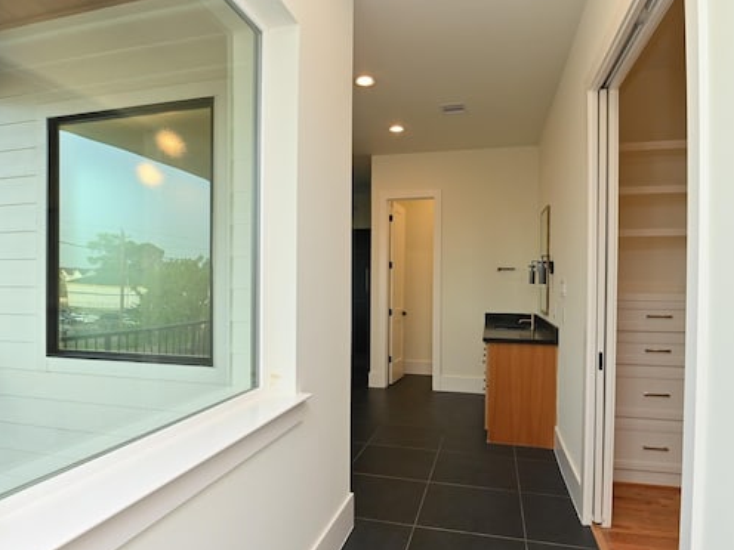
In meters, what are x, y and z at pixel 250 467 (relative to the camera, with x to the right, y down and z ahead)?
(-0.36, 0.60, 1.45)

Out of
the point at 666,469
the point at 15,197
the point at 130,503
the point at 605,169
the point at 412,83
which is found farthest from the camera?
the point at 412,83

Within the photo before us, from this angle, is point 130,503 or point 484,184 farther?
point 484,184

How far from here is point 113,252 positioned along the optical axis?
1640 millimetres

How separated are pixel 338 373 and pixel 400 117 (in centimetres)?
282

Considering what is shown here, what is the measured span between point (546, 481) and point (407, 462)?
900 mm

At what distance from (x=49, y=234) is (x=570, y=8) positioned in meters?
2.70

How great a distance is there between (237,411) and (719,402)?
1.35m

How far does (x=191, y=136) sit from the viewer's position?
5.94 ft

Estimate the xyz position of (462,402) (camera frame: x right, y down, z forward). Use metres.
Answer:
(0.99, 1.33, 4.87)

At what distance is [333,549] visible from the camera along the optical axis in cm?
207

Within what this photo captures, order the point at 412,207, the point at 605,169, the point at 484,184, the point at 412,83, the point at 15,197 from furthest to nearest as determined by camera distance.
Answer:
the point at 412,207 → the point at 484,184 → the point at 412,83 → the point at 605,169 → the point at 15,197

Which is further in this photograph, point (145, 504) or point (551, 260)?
point (551, 260)

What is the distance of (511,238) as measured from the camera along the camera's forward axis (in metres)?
5.22

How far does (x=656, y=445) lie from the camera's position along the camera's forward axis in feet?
9.30

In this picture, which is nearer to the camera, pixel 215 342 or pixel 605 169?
pixel 215 342

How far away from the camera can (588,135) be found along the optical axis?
2.42m

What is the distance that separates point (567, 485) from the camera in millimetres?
2843

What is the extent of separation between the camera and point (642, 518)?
8.03 ft

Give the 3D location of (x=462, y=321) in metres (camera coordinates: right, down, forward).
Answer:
(1.08, 0.53, 5.36)

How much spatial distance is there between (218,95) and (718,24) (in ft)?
5.08

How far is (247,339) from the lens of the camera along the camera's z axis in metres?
1.79

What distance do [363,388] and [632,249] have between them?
340 cm
